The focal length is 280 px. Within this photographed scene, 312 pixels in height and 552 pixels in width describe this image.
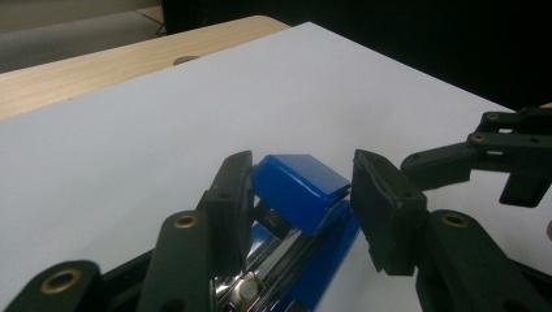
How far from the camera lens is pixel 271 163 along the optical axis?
0.094 meters

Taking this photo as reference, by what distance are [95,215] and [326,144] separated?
18.6cm

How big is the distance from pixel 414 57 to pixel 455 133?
1.293 feet

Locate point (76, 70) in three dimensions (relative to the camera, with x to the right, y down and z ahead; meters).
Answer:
(-0.214, -0.092, 0.300)

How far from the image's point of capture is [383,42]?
678 mm

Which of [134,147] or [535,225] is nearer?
[134,147]

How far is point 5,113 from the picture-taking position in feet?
0.776

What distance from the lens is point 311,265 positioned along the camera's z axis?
0.158 meters

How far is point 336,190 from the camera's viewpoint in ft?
0.315

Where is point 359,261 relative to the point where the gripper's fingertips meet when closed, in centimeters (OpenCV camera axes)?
(4.5, 6.1, 6.9)

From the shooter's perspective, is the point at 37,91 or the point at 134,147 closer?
the point at 134,147

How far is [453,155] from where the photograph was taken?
0.467 feet

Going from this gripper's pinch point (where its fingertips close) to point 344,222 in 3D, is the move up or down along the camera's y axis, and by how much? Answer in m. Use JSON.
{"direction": "down", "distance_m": 0.037}

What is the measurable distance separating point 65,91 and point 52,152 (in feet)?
0.367

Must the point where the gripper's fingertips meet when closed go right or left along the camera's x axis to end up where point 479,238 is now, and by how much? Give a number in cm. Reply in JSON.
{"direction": "right", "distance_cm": 3.4}

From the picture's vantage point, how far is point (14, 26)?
3.450 ft

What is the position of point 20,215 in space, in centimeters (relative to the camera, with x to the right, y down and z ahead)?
(-14.5, 3.3, 15.9)

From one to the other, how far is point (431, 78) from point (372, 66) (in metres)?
0.097

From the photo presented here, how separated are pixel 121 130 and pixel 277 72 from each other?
0.628 feet

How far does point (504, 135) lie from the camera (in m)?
0.142

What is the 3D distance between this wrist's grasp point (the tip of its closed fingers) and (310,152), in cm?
13.7

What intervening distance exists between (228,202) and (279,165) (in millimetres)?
25

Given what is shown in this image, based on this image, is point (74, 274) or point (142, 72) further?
point (142, 72)

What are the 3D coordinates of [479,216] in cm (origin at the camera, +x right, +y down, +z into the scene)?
(17.1, 5.1, 23.6)

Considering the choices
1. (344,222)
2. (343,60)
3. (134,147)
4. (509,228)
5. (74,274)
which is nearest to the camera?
(74,274)

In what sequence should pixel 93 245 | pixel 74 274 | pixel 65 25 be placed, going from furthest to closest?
pixel 65 25, pixel 93 245, pixel 74 274

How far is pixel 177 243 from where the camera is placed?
63 millimetres
